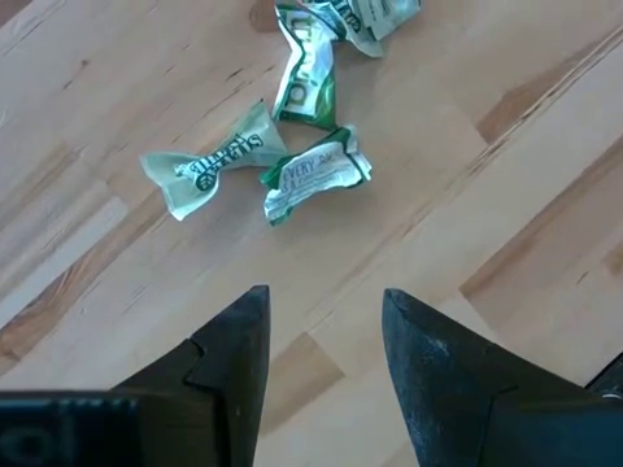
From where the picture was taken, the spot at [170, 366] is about 6.4 cm away.
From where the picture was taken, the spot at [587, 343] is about 23.3 cm away.
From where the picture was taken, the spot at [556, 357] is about 23.0 cm away.
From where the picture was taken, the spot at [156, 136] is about 17.9 cm away.
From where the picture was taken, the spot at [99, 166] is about 17.6 cm away.
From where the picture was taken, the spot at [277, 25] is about 18.5 cm away.
